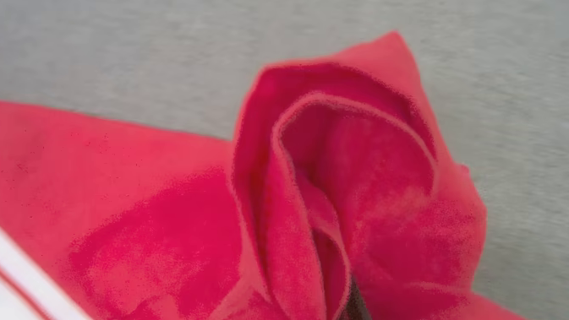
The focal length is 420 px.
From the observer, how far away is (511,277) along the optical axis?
0.569ft

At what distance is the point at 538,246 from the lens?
0.177 m

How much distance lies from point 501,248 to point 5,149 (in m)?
0.226

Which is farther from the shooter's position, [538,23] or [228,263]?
[538,23]

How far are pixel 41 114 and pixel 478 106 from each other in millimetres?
208

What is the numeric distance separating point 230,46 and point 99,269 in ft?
0.411

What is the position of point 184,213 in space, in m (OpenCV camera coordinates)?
(-0.043, 0.023, 0.181)

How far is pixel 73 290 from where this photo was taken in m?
0.174

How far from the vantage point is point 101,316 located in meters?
0.174

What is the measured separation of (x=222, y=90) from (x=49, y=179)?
0.088 m

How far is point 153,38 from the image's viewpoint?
0.229 metres

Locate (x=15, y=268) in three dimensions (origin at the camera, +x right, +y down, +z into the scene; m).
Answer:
(-0.112, 0.045, 0.175)

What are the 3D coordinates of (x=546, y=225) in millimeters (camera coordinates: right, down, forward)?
(119, 29, 180)

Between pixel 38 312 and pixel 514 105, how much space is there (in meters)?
0.235

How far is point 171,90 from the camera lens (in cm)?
21.8

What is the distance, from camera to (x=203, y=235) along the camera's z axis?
0.179 meters

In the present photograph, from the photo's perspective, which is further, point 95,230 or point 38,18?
point 38,18

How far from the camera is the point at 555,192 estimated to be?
0.605 feet

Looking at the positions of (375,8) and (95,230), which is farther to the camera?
(375,8)

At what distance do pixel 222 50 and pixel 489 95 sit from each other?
0.136 m

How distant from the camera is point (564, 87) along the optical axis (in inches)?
8.00
